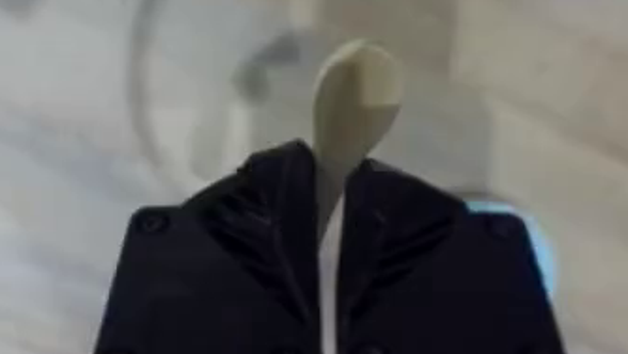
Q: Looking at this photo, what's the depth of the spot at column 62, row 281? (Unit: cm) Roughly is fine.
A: 34 cm.
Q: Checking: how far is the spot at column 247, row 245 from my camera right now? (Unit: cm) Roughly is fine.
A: 15 cm.
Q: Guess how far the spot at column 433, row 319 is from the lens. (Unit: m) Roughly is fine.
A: 0.12 m.
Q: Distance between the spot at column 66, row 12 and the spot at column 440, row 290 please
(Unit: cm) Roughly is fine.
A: 23 cm.
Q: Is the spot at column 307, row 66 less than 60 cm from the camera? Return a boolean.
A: True
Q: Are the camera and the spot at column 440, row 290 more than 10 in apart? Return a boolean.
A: False
